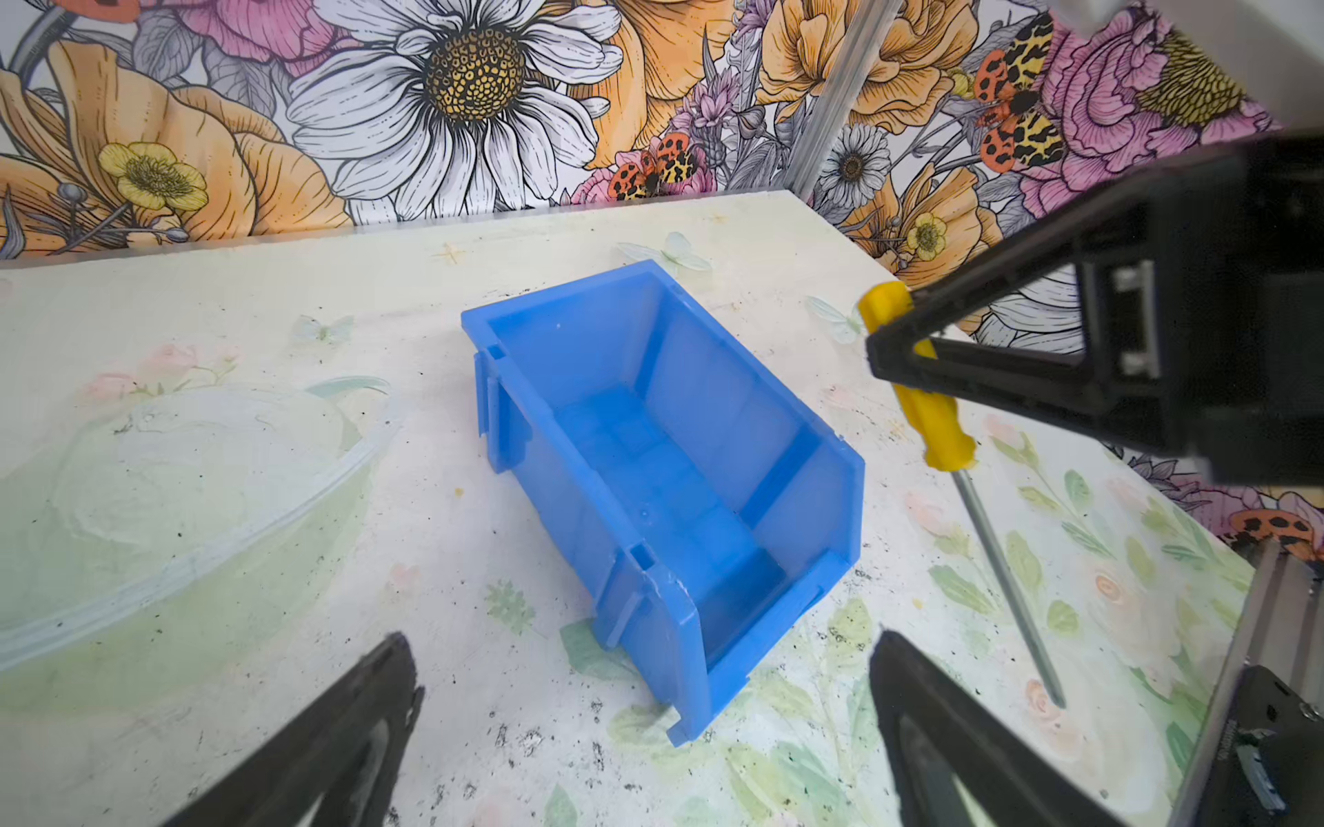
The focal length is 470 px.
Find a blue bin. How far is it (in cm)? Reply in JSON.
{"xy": [691, 484], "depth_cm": 37.5}
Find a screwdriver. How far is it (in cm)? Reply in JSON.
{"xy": [931, 409], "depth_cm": 17.1}
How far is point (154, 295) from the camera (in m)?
0.378
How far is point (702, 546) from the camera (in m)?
0.343
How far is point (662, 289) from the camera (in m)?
0.351
